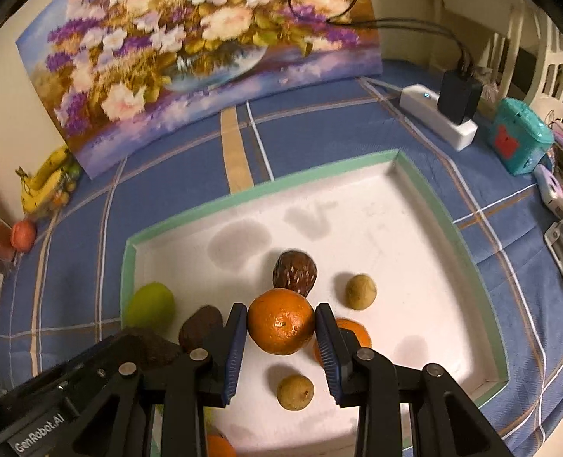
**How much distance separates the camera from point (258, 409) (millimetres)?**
About 137 mm

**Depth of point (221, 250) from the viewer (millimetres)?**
About 211 mm

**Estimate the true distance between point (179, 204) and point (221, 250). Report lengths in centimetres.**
About 8.5 cm

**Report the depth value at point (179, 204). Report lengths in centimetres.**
About 24.8 cm

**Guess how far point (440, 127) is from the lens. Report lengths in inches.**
About 9.2 in

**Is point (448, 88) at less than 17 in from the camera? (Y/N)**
Y

